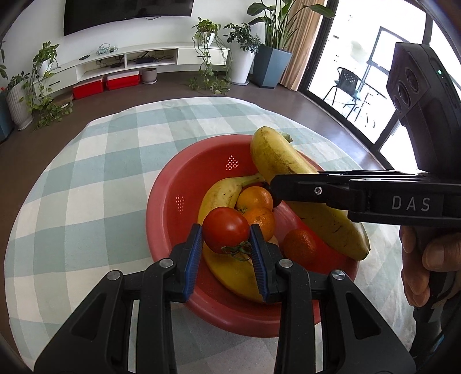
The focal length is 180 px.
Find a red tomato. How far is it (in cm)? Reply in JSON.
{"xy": [226, 227], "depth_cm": 10.8}
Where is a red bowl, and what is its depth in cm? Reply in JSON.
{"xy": [212, 160], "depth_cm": 18.3}
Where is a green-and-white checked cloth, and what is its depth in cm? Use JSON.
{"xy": [79, 226], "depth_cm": 14.0}
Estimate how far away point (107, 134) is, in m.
0.24
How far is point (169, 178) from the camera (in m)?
0.14
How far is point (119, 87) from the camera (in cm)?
137.3
